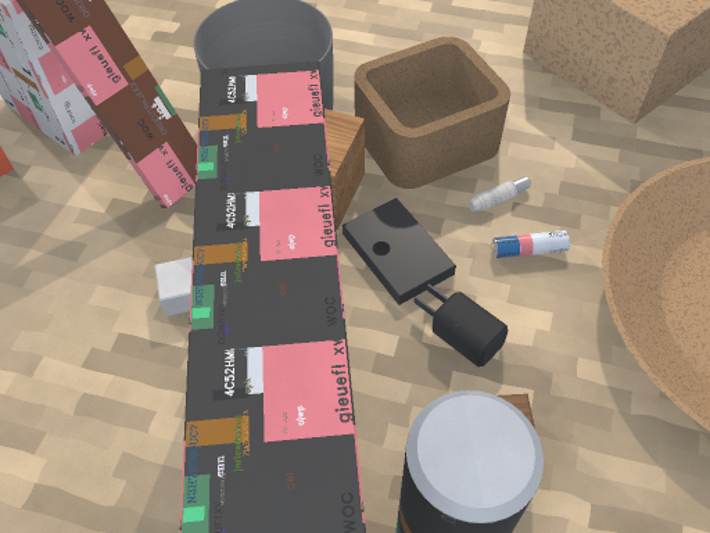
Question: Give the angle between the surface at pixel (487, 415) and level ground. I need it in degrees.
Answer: Approximately 0°

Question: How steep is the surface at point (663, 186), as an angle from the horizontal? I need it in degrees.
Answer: Approximately 32°

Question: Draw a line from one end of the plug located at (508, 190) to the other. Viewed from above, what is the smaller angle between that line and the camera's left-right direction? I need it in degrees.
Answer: Approximately 28°

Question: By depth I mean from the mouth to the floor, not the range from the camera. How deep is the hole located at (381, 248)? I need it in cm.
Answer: Approximately 0.9 cm

